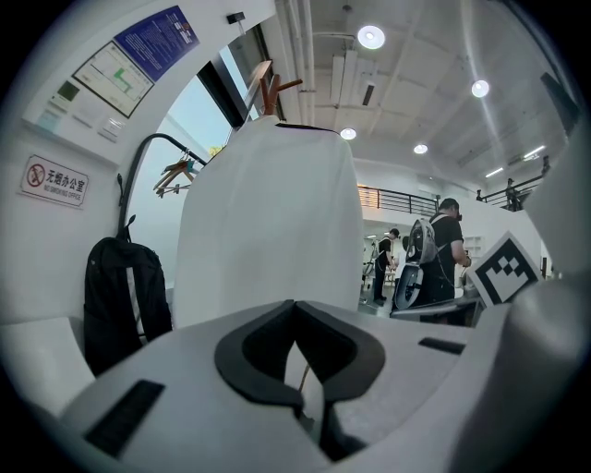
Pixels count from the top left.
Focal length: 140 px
Give the depth of point 349,120 relative to the camera. [m] Roughly is fine. Just the number. 3.7
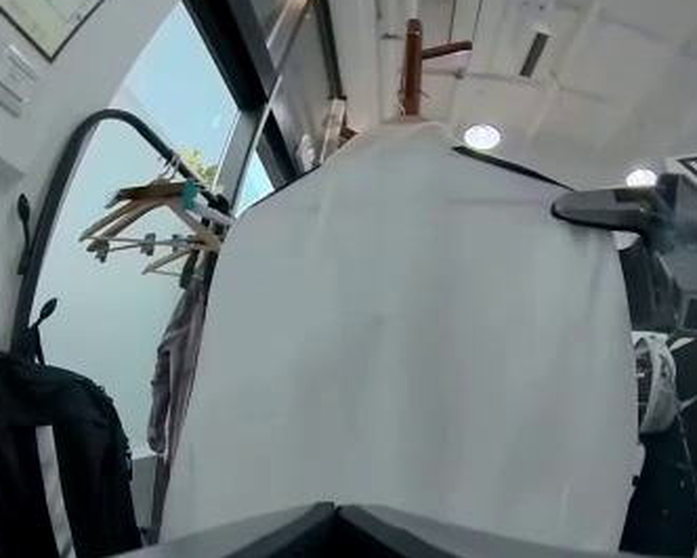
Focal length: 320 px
Give the depth of point 187,114 relative to the camera. [m] Roughly is fine. Just the number. 1.3
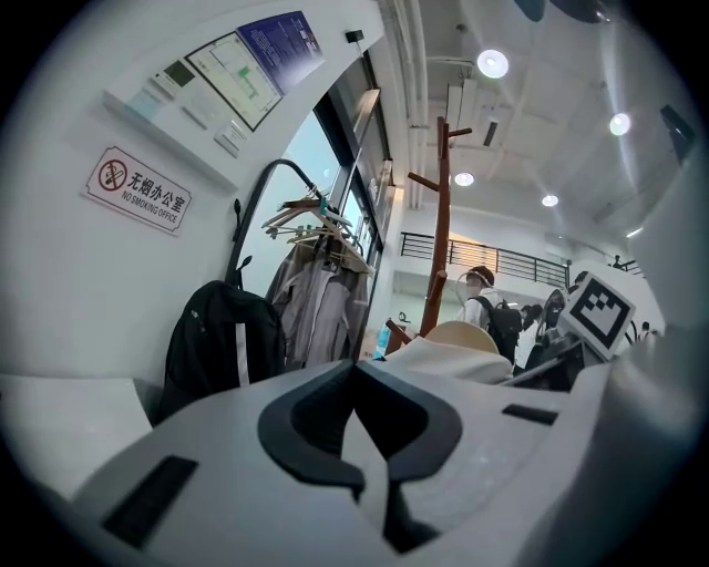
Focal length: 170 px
Give the depth of point 298,202 relative to the camera. [m] Roughly is fine. Just the number. 0.6
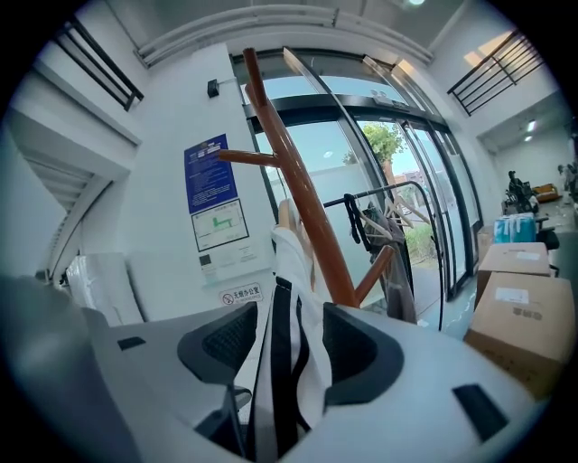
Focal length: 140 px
Give the depth of point 232,277 relative to the camera. [m] Roughly is fine. Just the number. 0.6
